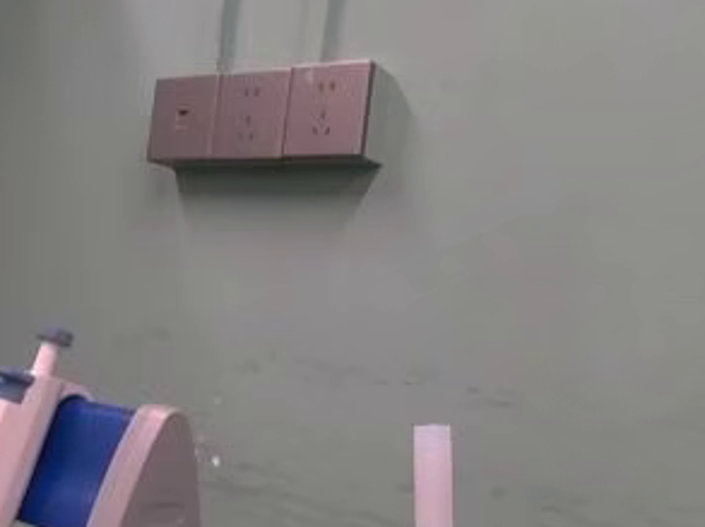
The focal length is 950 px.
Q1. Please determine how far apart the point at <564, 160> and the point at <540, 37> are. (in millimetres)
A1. approx. 110 millimetres

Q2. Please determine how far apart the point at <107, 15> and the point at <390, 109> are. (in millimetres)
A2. approx. 418 millimetres

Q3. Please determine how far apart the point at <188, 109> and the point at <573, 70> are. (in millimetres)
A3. approx. 394 millimetres

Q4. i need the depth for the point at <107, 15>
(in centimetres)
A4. approx. 110.8 centimetres

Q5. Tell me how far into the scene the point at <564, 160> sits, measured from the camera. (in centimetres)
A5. approx. 77.3 centimetres

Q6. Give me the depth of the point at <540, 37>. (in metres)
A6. approx. 0.802 metres

